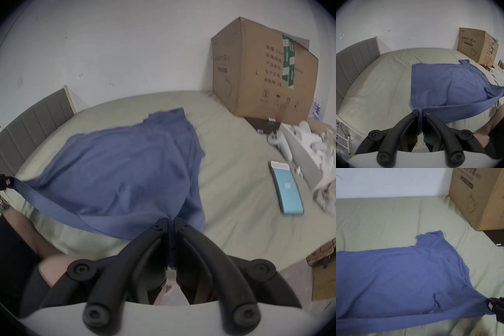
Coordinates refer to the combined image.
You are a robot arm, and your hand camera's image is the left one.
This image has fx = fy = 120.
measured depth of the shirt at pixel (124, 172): 29.1 centimetres
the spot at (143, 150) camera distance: 33.6 centimetres
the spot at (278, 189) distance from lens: 22.2 centimetres
